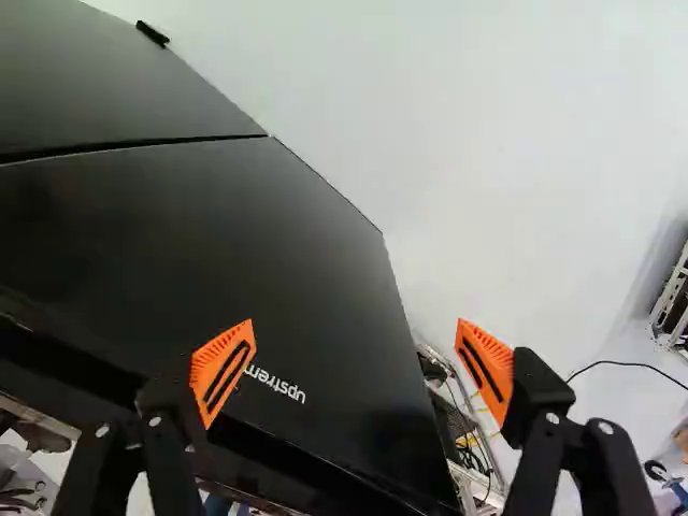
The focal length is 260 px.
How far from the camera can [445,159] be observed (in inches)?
31.96

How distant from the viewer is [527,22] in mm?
652

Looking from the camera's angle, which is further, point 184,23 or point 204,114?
point 184,23

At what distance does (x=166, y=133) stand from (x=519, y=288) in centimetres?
118.1

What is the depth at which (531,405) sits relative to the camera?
10.9 cm

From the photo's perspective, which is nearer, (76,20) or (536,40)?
(76,20)

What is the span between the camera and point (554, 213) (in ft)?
2.932

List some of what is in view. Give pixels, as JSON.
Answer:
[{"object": "fridge door", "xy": [270, 238]}]

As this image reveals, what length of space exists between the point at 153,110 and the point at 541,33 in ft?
3.081

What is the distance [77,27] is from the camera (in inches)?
14.77

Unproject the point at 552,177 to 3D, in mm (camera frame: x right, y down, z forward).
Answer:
(655, -302, 839)

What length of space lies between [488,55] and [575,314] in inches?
41.75

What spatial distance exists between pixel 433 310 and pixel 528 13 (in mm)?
956

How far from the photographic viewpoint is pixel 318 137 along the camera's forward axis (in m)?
0.778

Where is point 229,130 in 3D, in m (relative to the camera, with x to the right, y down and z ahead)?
(-0.257, -0.287, 0.527)

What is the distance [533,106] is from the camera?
74.5 centimetres

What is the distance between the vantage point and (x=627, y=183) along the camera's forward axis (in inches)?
33.31

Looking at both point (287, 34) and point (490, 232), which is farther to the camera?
point (490, 232)
